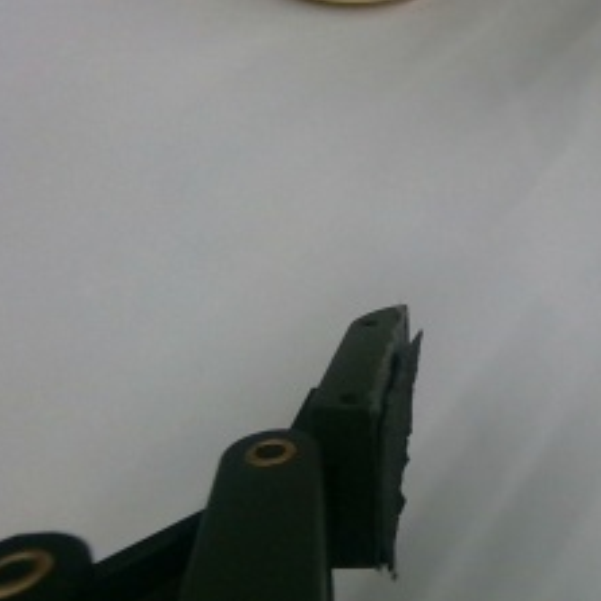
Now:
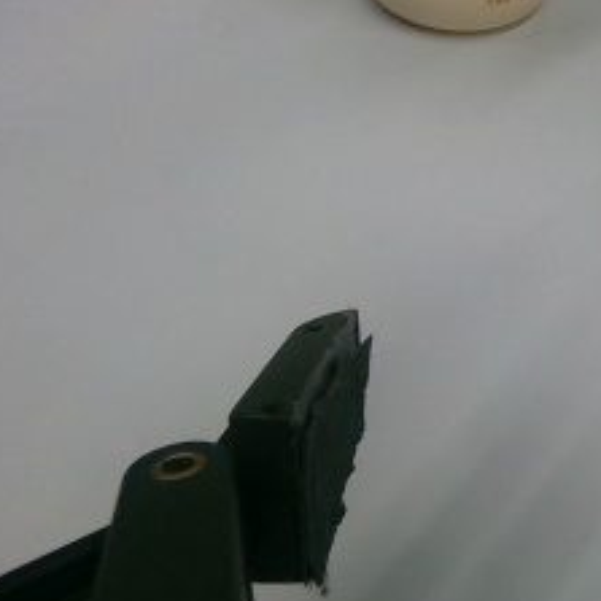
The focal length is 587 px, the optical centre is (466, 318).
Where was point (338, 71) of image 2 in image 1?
[218, 58]
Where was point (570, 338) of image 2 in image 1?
[476, 347]
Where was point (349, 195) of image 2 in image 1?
[228, 200]
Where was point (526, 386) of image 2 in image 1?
[428, 407]
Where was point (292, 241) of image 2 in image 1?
[162, 257]
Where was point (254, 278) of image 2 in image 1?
[117, 304]
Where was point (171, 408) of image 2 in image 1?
[14, 465]
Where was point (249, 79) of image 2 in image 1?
[116, 73]
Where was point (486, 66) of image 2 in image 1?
[386, 44]
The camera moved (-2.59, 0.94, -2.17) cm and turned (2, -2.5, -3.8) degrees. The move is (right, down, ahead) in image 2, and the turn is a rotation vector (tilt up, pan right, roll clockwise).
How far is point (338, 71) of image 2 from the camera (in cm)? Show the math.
Same point in image 1: (218, 58)
Lens distortion: small
With the camera's turn undone = (218, 58) rotated by (-2, 2.5, 3.8) degrees = (267, 72)
Parallax in x = 267 - 338 = -71 px
Pixels from centre = 267 - 466 = -199 px
Depth = (focal length * move right - pixels from centre * move ahead) / parallax = (587 * (-2.59) - (-199) * (-2.17)) / (-71) = (-1520.33 - 431.83) / (-71) = -1952.16 / (-71) = 27.5 cm
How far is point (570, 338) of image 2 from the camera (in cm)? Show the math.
Same point in image 1: (476, 347)
Lens distortion: small
With the camera's turn undone = (476, 347) rotated by (-2, 2.5, 3.8) degrees = (499, 369)
Parallax in x = 499 - 570 = -71 px
Pixels from centre = 499 - 466 = 33 px
Depth = (focal length * move right - pixels from centre * move ahead) / parallax = (587 * (-2.59) - 33 * (-2.17)) / (-71) = (-1520.33 - (-71.61)) / (-71) = -1448.72 / (-71) = 20.4 cm
